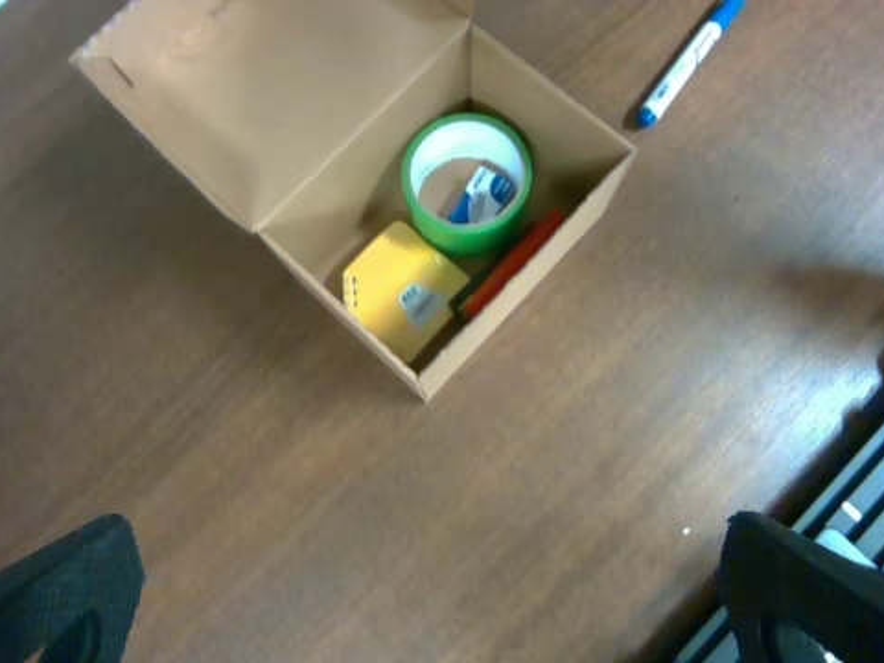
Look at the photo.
**Question:** how to center the jaws on the box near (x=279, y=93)? left or right, up or down, how much
Measure in cm. Reply in plain English.
**Answer:** Move 9.9 cm to the left and 4.3 cm up to align with the box.

**Question:** How far forward, along the gripper's axis, is the box from the tips of the jaws? Measure in cm. Reply in plain English.
**Answer:** 33.0 cm ahead.

